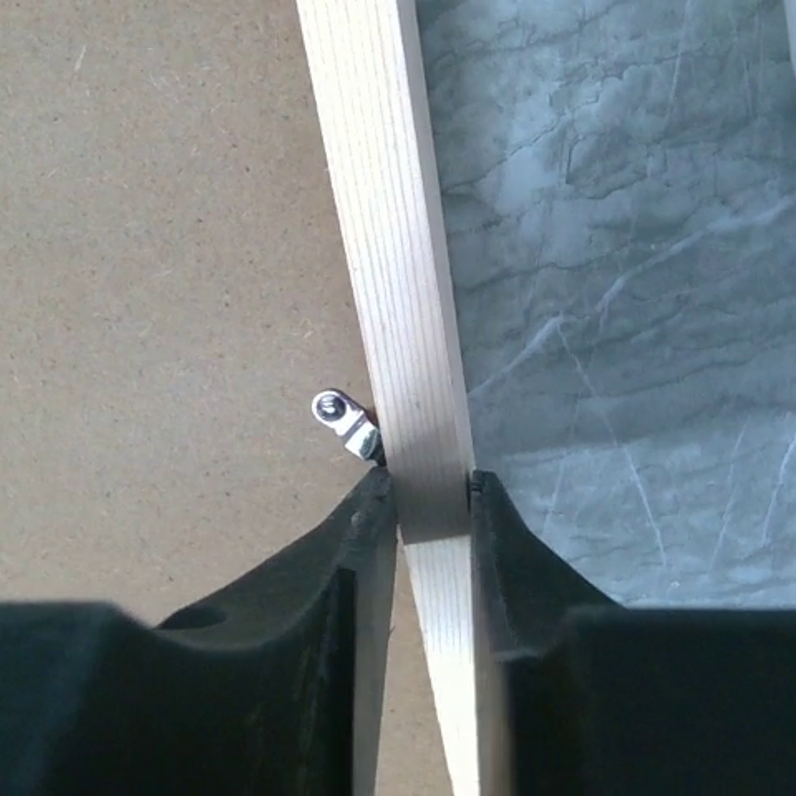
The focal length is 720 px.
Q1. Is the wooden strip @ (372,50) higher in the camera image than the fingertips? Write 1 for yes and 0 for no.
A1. 1

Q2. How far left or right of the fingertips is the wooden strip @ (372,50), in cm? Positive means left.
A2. 0.8

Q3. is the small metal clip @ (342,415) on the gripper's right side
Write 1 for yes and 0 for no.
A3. 0

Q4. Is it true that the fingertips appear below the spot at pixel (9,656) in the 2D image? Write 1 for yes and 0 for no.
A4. 0

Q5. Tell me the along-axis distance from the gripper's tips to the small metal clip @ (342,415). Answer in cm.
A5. 1.2

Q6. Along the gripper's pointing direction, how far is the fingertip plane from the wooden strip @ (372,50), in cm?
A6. 3.1

